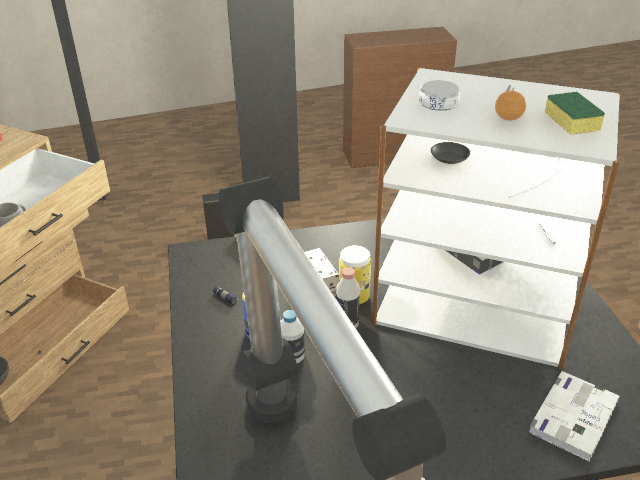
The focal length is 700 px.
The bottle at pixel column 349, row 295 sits 5.4 ft from the camera.
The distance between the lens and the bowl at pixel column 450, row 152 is 5.2 ft.
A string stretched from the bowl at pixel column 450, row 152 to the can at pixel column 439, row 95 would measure 0.6 ft.
